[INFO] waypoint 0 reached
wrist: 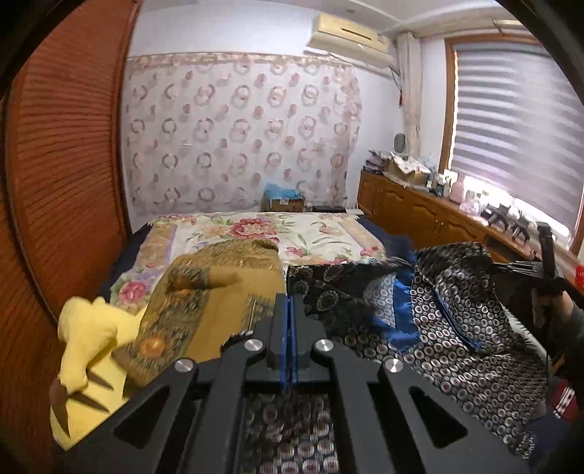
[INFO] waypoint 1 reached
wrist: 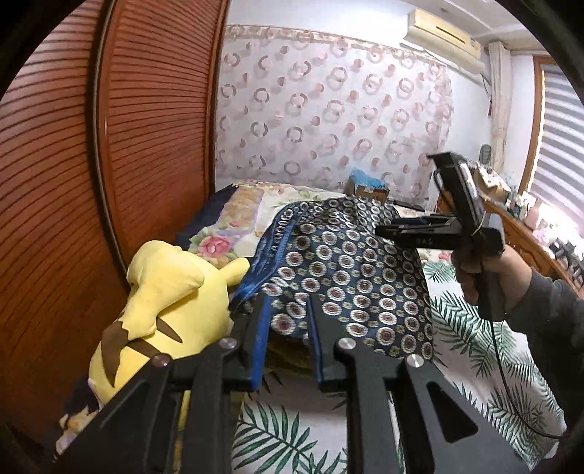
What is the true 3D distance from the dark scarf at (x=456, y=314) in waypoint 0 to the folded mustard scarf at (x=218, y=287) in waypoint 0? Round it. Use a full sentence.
A string stretched from the dark scarf at (x=456, y=314) in waypoint 0 to the folded mustard scarf at (x=218, y=287) in waypoint 0 would measure 0.4 m.

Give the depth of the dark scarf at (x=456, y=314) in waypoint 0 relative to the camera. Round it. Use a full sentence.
Measured from the camera, the dark scarf at (x=456, y=314) in waypoint 0 is 0.3 m away.

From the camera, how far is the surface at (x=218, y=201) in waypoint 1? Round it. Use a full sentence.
The surface at (x=218, y=201) in waypoint 1 lies at roughly 1.1 m from the camera.

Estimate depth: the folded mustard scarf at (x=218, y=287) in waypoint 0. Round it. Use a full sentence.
The estimated depth of the folded mustard scarf at (x=218, y=287) in waypoint 0 from the camera is 0.3 m.

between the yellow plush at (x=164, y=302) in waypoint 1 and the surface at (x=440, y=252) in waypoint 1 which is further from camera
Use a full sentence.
Of the yellow plush at (x=164, y=302) in waypoint 1 and the surface at (x=440, y=252) in waypoint 1, the one with the larger depth is the surface at (x=440, y=252) in waypoint 1.

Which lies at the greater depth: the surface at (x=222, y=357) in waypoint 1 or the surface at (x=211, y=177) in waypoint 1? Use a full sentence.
Given the surface at (x=222, y=357) in waypoint 1 and the surface at (x=211, y=177) in waypoint 1, the farther one from the lens is the surface at (x=211, y=177) in waypoint 1.

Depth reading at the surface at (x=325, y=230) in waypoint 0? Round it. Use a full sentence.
The distance from the camera to the surface at (x=325, y=230) in waypoint 0 is 1.3 m.

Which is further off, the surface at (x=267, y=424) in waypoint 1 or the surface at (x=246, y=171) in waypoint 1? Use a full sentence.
Of the surface at (x=267, y=424) in waypoint 1 and the surface at (x=246, y=171) in waypoint 1, the camera is farther from the surface at (x=246, y=171) in waypoint 1.

